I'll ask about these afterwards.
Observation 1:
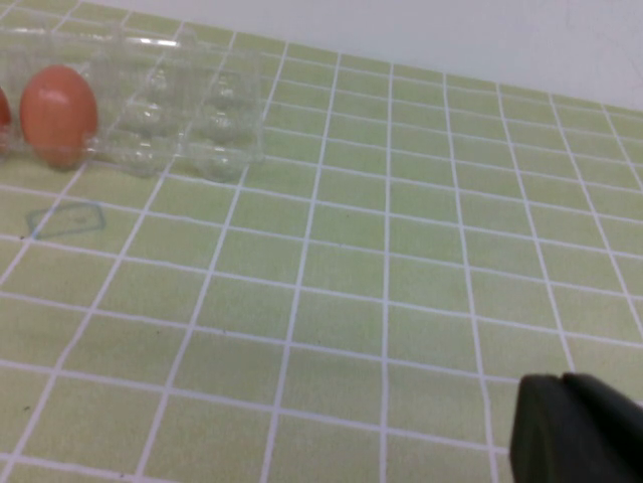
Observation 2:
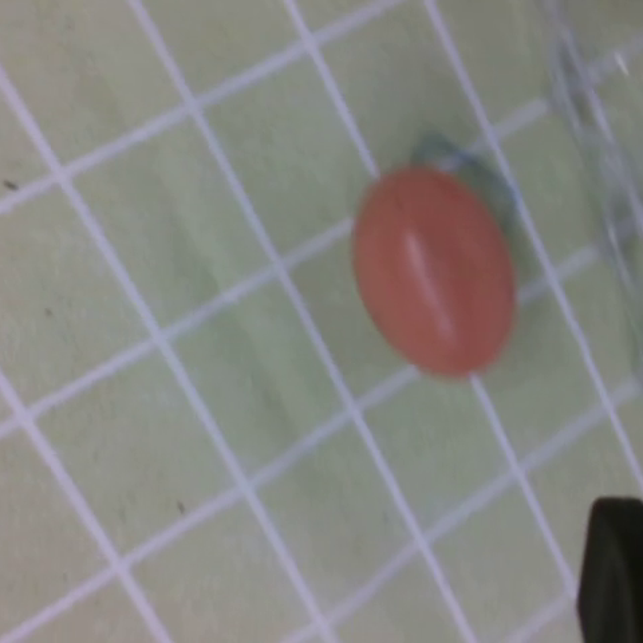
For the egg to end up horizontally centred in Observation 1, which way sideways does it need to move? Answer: right
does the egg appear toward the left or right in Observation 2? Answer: right
